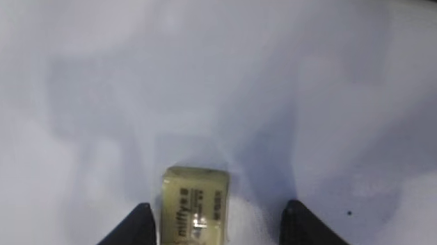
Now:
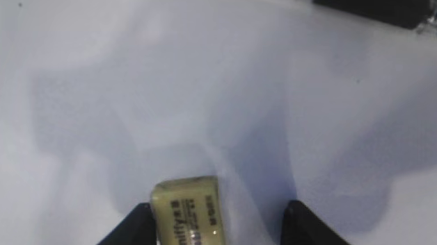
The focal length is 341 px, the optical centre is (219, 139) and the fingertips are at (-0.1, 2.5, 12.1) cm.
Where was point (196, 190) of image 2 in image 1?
[207, 183]
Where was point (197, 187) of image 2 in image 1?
[209, 180]
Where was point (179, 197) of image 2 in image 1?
[189, 186]
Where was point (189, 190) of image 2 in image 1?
[201, 181]
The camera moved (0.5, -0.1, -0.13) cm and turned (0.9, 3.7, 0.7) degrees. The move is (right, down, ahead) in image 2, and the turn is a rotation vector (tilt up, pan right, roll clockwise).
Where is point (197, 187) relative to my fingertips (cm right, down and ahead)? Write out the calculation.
Match in image 1: (209, 180)
Lens distortion: too large to triangulate
Estimated depth ≈ 11.1 cm
Right of the camera = (x − centre x) × depth ÷ focal length = (197 − 219) × 11.1 ÷ 341 = -0.7 cm
Down from the camera = (y − centre y) × depth ÷ focal length = (187 − 139) × 11.1 ÷ 341 = 1.6 cm
Offset = (right, down, depth) − fingertips = (-0.7, 1.6, 11.1) − (-0.1, 2.5, 12.1) = (-0.6, -0.9, -1.0) cm
Would closing now pinch that exact spot? maybe
